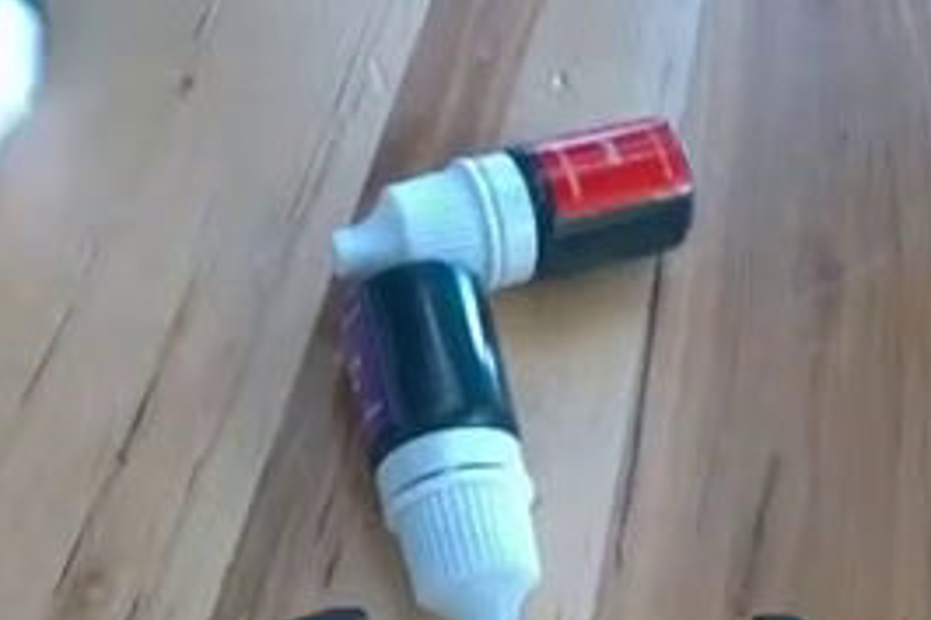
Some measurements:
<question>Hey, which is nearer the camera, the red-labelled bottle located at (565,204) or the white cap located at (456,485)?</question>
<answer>The white cap.</answer>
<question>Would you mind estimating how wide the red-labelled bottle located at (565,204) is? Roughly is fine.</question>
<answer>2 cm.</answer>
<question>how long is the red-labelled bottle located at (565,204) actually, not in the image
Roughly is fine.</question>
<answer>5 cm.</answer>
